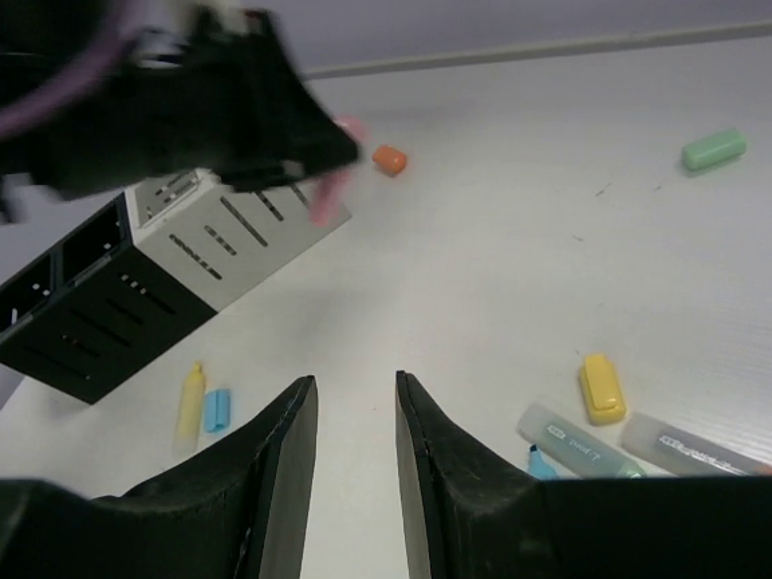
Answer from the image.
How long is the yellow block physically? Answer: That's around 4.6 centimetres.
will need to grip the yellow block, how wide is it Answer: Roughly 2.4 centimetres.
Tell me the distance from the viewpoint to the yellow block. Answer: The camera is 36.0 centimetres from the yellow block.
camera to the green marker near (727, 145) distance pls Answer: It's roughly 41.1 centimetres from the lens.
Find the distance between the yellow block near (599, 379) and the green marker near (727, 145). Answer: I get 22.2 centimetres.
